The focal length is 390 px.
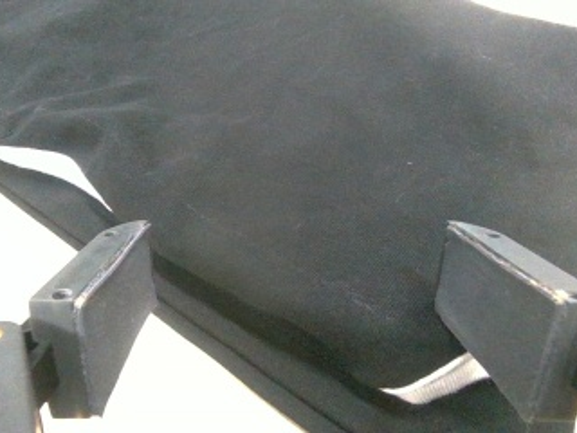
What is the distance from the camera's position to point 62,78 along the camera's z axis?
0.185 meters

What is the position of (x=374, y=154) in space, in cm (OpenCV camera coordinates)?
(3.3, -2.5, 15.8)

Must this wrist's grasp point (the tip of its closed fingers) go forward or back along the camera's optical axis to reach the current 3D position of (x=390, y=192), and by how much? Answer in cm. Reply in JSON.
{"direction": "forward", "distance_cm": 2.9}

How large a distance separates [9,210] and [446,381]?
162 mm

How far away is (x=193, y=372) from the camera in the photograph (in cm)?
11.8

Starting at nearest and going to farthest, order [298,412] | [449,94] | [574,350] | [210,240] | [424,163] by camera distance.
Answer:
[574,350] → [298,412] → [210,240] → [424,163] → [449,94]

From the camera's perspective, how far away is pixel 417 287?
0.369 feet

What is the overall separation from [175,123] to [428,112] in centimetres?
10.8

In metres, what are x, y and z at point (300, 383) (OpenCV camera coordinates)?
(0.003, 0.042, 0.099)

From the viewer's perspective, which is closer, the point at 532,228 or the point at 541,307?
the point at 541,307

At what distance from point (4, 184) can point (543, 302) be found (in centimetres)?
18.3

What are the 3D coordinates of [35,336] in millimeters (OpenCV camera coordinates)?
(-41, 19, 60)

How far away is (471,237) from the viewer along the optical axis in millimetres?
89

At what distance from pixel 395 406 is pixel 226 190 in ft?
0.290

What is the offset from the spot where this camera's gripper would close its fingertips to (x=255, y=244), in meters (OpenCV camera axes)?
(-0.011, 0.003, 0.014)

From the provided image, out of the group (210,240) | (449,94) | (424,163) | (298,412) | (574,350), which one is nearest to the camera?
(574,350)

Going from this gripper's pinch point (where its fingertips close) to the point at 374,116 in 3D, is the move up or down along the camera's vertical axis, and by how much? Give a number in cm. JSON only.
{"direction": "up", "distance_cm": 4.9}

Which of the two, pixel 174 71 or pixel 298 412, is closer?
pixel 298 412

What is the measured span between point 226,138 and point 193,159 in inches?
0.68

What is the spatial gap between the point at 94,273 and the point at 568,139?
17.4 cm

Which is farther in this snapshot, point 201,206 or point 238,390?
point 201,206

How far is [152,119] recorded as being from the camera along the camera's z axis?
0.554 ft

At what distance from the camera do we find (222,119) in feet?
0.558

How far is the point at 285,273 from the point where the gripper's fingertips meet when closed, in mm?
11

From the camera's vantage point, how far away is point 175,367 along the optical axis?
119 mm

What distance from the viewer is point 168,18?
20.8 cm

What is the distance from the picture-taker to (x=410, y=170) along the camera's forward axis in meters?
0.150
